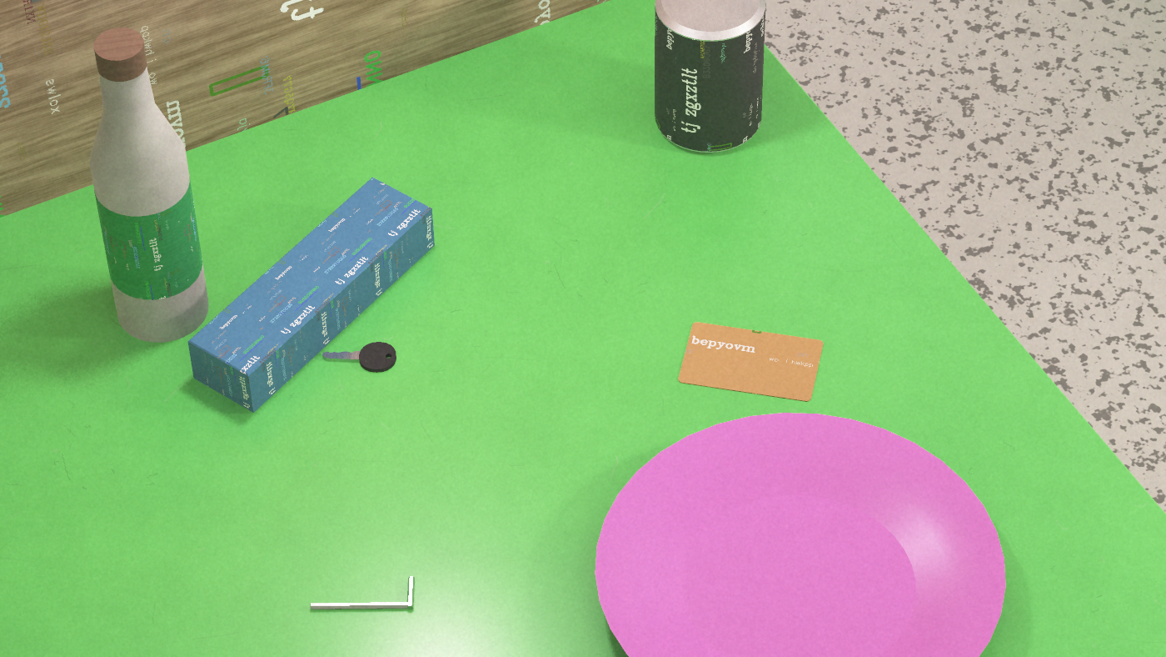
The vector from the plate at pixel x=799, y=547 to the hex key at pixel x=371, y=605 has a length of 26 cm.
The vector from the card at pixel x=751, y=361 to the spot at pixel x=748, y=567 has a length of 17 cm.
The vector from the spot at pixel x=260, y=376 to the spot at pixel x=844, y=82 has a length of 147 cm.
The vector from the spot at pixel x=369, y=512 to the spot at pixel x=755, y=385 has a length of 26 cm.
